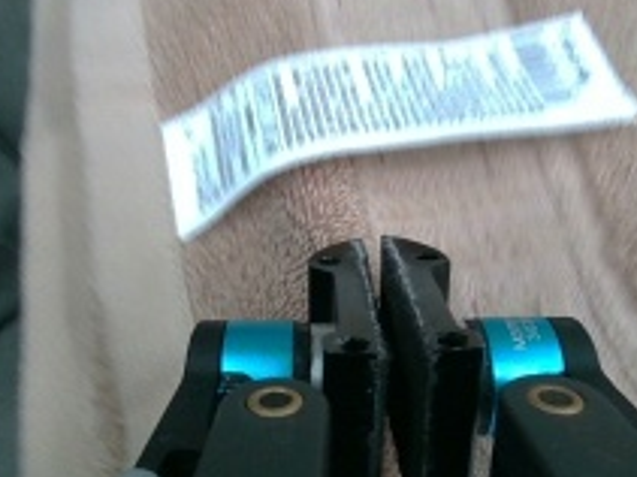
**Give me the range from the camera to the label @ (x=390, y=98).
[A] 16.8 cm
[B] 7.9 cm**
[A]

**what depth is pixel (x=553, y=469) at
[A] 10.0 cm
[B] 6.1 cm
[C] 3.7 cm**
[B]

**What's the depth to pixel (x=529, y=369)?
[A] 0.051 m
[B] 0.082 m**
[B]

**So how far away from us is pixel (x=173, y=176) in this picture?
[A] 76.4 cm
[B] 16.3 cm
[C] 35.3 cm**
[B]

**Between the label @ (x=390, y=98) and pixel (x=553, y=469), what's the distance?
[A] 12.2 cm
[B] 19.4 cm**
[A]

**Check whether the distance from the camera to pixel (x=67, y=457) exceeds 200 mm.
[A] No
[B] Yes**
[A]

